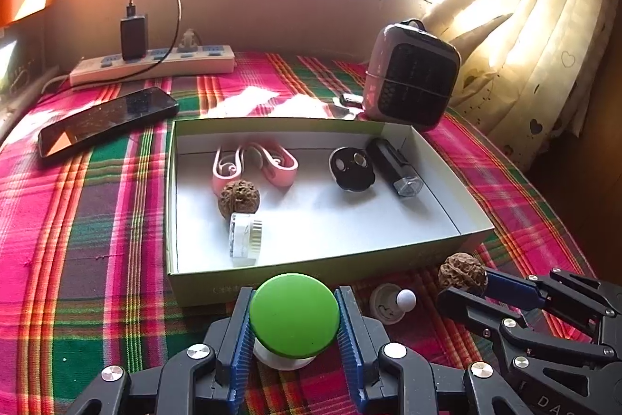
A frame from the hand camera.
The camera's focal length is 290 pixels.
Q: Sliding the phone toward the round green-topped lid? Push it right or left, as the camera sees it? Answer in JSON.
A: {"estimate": "right"}
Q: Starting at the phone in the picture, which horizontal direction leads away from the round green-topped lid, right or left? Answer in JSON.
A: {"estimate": "left"}
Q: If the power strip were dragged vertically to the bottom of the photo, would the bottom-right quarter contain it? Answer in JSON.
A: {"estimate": "no"}
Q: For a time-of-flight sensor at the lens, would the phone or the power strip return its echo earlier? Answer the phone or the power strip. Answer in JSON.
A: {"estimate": "the phone"}
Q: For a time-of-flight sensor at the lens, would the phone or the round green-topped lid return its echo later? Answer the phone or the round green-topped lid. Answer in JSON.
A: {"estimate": "the phone"}
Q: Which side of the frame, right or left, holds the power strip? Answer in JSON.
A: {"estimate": "left"}
